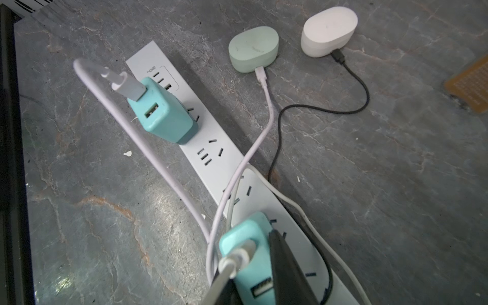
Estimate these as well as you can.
- In end-effector terms, how much left/right and up/down until the tool tip points at the teal charger at (158,116)?
- left 0.067 metres, then up 0.051 metres
- Relative to the gripper's current aim, how far over and up or down is the white power strip at (211,150)?
- left 0.033 metres, then up 0.013 metres
- how much further does the gripper need to advance to be level with the teal charger at (158,116)
- 0.066 metres
- Along the approach direction, how far must the gripper still advance to reach the white power strip at (211,150)?
- 0.089 metres
